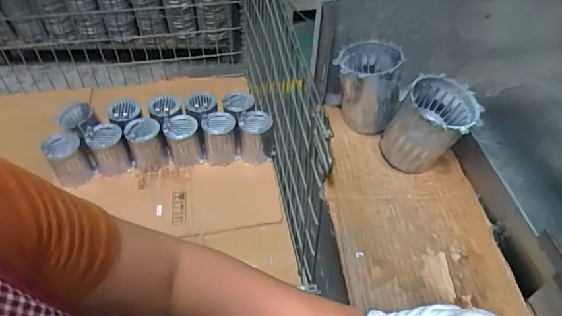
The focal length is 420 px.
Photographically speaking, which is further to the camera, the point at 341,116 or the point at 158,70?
the point at 158,70

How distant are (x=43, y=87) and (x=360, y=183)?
1.46 m

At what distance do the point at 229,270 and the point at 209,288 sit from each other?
0.086 ft

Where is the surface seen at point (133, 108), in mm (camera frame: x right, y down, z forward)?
(-390, -132, 1099)

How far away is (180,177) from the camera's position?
3.543ft

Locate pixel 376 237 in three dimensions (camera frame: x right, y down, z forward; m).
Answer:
(0.121, 0.100, 0.523)

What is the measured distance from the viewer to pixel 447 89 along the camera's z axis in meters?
0.57

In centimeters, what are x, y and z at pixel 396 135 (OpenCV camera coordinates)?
(16.1, -3.2, 58.0)

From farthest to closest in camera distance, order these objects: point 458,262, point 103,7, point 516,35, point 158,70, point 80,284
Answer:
point 158,70, point 103,7, point 516,35, point 458,262, point 80,284

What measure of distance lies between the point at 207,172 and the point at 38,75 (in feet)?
2.85

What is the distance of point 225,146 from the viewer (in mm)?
1064

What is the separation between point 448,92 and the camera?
0.57m

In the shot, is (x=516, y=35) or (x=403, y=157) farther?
(x=516, y=35)

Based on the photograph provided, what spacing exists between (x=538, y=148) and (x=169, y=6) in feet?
5.11

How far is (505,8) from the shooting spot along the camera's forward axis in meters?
0.63

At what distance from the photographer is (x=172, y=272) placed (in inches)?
15.84

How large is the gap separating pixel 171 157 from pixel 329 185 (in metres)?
0.64

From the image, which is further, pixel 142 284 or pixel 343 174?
pixel 343 174

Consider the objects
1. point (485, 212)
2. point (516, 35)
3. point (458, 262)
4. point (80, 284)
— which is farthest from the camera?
point (516, 35)

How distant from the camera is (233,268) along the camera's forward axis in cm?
42.2

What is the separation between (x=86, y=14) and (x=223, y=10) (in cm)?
62.4

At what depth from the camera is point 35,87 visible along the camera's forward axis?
1.60 m

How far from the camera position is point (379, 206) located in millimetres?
554
